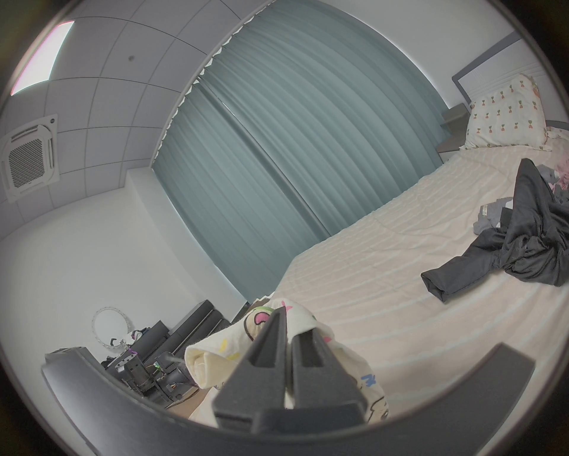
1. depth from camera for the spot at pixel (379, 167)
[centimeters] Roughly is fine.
The camera is 110 centimeters from the spot at pixel (379, 167).
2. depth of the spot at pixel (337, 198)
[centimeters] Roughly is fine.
Somewhere near 131 centimeters.
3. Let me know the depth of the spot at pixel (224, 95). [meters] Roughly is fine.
The spot at pixel (224, 95) sits about 1.28 meters away.
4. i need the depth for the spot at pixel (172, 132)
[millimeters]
It's about 1683 millimeters away.
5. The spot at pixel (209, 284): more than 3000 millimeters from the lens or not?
No
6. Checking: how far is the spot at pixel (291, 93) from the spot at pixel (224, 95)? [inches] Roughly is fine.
I get 31 inches.
